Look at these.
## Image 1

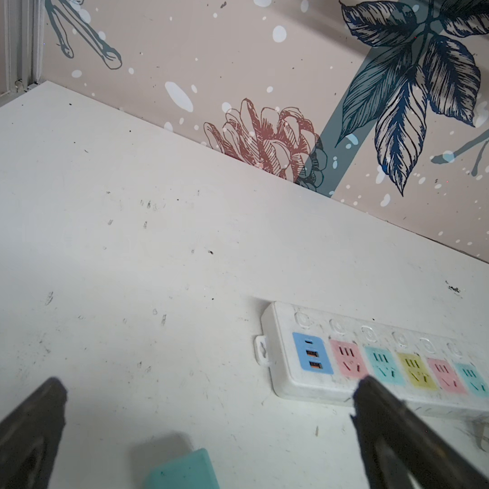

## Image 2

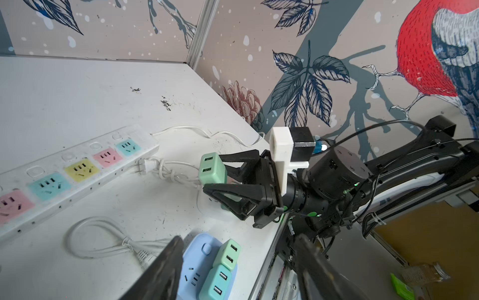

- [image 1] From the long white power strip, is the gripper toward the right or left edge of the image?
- left
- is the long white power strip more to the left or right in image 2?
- left
